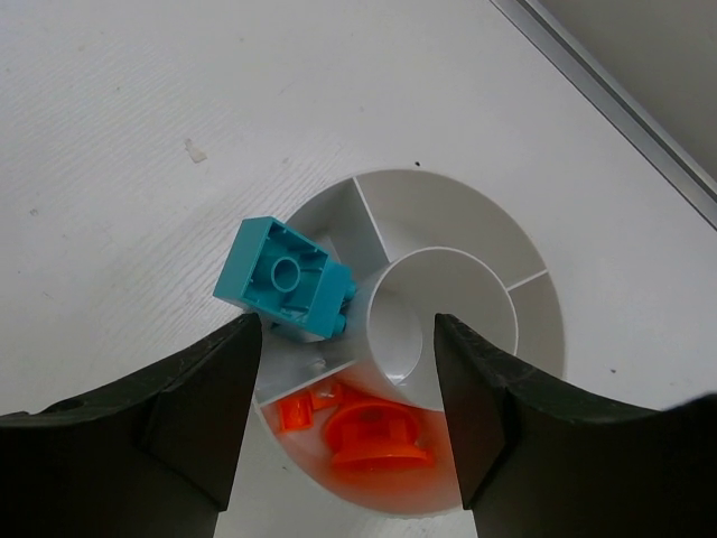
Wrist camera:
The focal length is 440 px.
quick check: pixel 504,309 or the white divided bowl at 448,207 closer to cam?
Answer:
Pixel 504,309
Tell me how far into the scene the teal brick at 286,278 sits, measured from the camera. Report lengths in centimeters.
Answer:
16.4 centimeters
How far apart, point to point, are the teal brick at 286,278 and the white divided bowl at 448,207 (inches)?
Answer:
3.8 inches
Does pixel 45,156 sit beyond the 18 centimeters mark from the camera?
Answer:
Yes
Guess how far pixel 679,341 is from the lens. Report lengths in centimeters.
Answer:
34.4 centimeters
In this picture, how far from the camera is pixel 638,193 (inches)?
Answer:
14.2 inches
